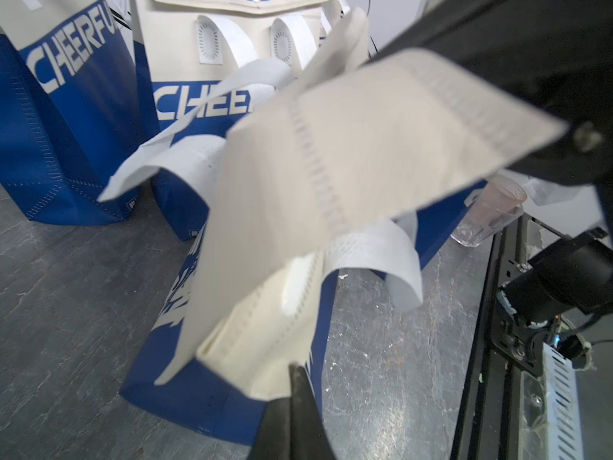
Measured in 3D, the distance from the surface at [387, 372] to the surface at [454, 334] is 5.0in.
From the camera's viewpoint, the farther of the surface at [210, 22] and the surface at [426, 350] is the surface at [426, 350].
The surface at [404, 163] has a depth from the camera of 1.8in.
